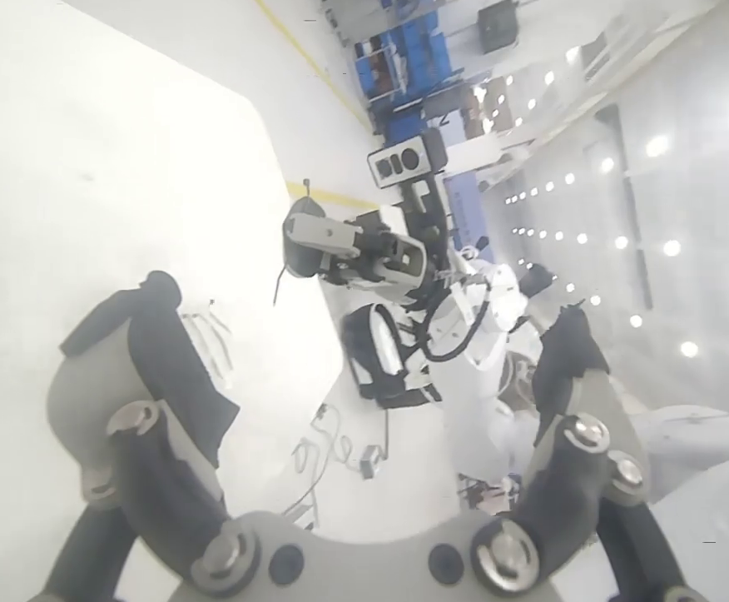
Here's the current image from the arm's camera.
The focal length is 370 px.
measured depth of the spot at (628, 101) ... 490cm
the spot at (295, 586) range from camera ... 6cm
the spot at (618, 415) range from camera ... 9cm
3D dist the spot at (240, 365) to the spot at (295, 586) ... 46cm
